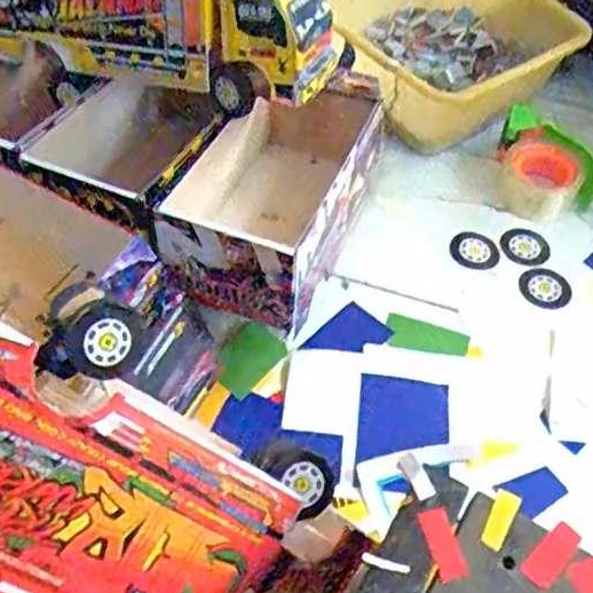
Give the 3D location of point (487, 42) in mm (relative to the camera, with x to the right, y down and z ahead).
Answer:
(245, -327, 913)

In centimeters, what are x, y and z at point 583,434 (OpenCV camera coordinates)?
(27.4, 13.2, 68.0)

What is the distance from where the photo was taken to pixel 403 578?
0.41 m

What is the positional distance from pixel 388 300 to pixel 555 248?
0.680ft

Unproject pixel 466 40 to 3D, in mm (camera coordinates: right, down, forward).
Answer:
(223, -336, 931)

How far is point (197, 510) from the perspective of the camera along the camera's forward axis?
1.481 feet

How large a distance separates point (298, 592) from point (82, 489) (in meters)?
0.17

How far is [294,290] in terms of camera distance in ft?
1.95

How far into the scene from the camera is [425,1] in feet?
3.10

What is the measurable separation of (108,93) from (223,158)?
122 mm

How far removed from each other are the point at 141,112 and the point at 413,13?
1.514 feet

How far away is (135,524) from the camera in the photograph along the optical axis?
0.43 meters

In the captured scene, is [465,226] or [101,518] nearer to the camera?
[101,518]

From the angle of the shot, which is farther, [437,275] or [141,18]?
[437,275]

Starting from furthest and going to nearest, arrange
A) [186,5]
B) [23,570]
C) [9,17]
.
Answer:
[9,17], [186,5], [23,570]

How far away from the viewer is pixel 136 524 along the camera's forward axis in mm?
436

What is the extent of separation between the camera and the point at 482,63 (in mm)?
907

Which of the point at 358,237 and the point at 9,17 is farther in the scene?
the point at 358,237

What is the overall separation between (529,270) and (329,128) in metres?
0.27

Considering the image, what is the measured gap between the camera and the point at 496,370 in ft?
2.36

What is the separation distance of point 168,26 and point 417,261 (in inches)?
14.19

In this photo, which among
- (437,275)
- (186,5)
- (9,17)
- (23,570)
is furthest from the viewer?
(437,275)

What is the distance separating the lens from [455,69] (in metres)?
0.90
